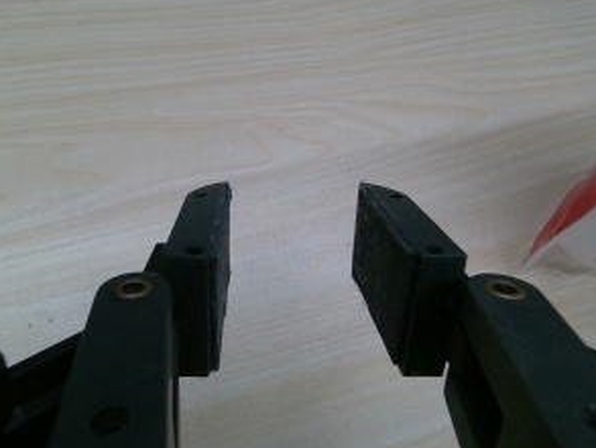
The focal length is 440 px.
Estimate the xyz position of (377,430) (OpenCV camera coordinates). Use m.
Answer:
(0.026, 0.069, 0.151)

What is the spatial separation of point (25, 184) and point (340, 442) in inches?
6.22

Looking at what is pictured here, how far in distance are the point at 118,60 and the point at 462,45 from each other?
0.20m

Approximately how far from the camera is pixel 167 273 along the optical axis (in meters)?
0.08

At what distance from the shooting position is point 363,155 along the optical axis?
0.22 meters

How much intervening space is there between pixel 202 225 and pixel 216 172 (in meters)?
0.11

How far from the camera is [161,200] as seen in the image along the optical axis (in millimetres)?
183

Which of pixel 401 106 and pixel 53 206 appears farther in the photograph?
pixel 401 106

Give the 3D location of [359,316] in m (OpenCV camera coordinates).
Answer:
(0.023, 0.035, 0.172)

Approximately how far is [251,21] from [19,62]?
0.418 ft

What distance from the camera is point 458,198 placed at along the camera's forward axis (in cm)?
21.3

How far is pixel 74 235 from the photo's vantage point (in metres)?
0.17

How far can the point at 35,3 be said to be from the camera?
234 mm

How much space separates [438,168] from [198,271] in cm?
17.0

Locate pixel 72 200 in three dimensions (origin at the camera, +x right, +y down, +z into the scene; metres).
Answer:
(-0.094, -0.010, 0.176)

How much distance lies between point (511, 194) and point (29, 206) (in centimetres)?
21.8

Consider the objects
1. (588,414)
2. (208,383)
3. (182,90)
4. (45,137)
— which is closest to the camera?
(588,414)

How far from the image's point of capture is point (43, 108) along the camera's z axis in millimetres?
197

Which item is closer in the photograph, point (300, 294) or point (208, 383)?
point (208, 383)

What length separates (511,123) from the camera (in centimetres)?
24.9

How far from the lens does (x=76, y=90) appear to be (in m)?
0.21

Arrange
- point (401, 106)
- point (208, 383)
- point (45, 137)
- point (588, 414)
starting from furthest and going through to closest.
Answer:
point (401, 106) → point (45, 137) → point (208, 383) → point (588, 414)

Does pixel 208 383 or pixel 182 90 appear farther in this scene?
pixel 182 90
